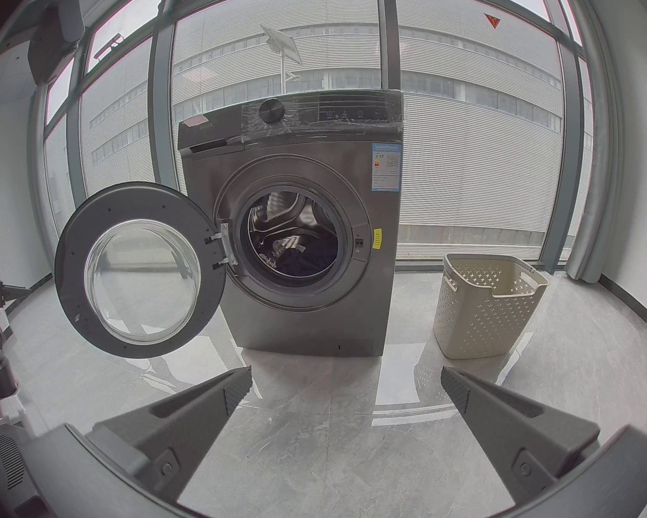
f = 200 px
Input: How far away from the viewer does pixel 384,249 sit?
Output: About 0.518 meters from the camera.
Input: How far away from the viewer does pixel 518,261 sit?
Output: About 0.632 meters from the camera.
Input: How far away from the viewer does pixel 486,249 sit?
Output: About 1.229 meters from the camera.
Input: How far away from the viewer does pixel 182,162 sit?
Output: About 0.484 meters from the camera.
